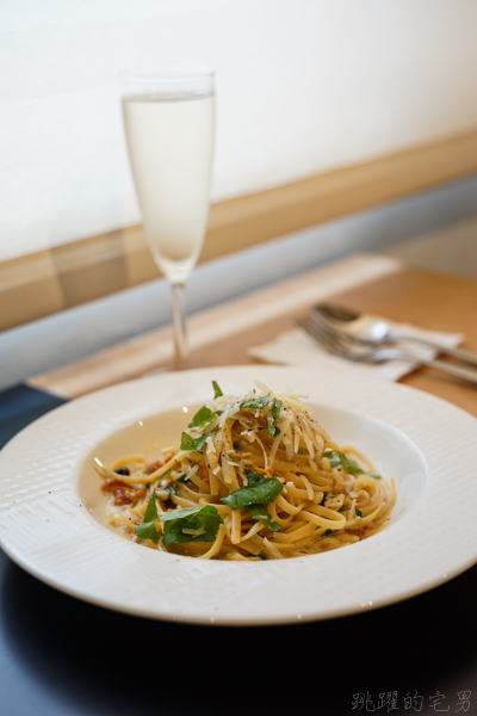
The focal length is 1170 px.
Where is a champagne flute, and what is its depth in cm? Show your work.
Pixel: (171, 171)
Opposite edges: (166, 71), (183, 366)
Size in pixels = √((183 − 166)² + (366 − 71)²) = 295 px
Actual size ≈ 18.9 cm
Depth = focal length × actual size / size in pixels = 1170 × 18.9 / 295 = 75.0 cm
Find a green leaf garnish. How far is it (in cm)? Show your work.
Pixel: (191, 525)
Opposite edges: (163, 530), (222, 519)
Size in pixels = √((222 − 163)² + (530 − 519)²) = 60 px
Actual size ≈ 3.1 cm
Depth = focal length × actual size / size in pixels = 1170 × 3.1 / 60 = 60.5 cm
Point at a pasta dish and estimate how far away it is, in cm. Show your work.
Pixel: (248, 486)
Opposite edges: (103, 488), (391, 481)
Size in pixels = √((391 − 103)² + (488 − 481)²) = 288 px
Actual size ≈ 15.9 cm
Depth = focal length × actual size / size in pixels = 1170 × 15.9 / 288 = 64.6 cm
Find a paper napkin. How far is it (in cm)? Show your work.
Pixel: (322, 359)
Opposite edges: (248, 352), (463, 338)
Size in pixels = √((463 − 248)² + (352 − 338)²) = 215 px
Actual size ≈ 15.6 cm
Depth = focal length × actual size / size in pixels = 1170 × 15.6 / 215 = 84.9 cm
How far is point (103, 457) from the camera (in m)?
0.693
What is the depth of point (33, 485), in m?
0.636
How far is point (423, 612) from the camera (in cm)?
58.2
